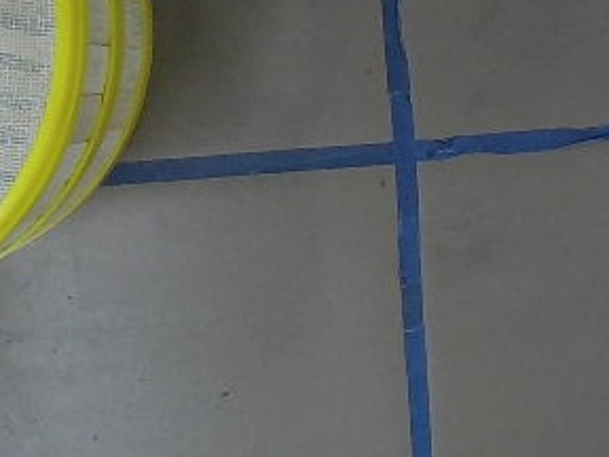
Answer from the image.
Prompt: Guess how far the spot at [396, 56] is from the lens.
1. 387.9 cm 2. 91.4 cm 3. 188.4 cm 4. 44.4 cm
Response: 4

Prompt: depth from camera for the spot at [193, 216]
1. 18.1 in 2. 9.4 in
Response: 1

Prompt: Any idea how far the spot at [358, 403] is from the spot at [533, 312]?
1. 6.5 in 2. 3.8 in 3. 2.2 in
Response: 2

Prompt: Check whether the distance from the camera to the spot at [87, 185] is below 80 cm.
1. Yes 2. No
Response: 1

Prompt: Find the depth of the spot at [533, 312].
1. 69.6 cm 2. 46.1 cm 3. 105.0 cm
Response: 2

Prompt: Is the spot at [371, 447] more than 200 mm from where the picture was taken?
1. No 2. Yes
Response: 2

